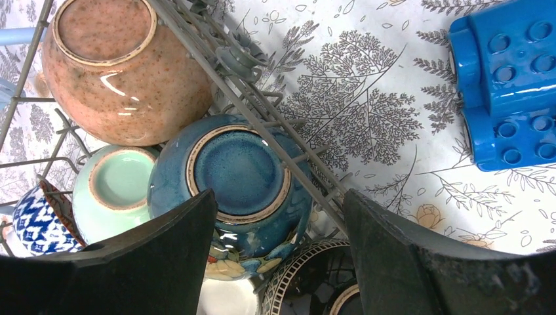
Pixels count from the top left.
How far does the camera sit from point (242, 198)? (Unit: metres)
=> 0.161 metres.
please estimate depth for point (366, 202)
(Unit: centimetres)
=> 11.8 centimetres from the camera.
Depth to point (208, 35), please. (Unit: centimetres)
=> Approximately 19.1 centimetres.
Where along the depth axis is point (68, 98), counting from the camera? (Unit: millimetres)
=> 191 millimetres.
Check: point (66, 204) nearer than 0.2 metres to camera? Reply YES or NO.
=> NO
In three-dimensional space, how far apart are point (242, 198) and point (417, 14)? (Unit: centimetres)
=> About 17.1 centimetres.
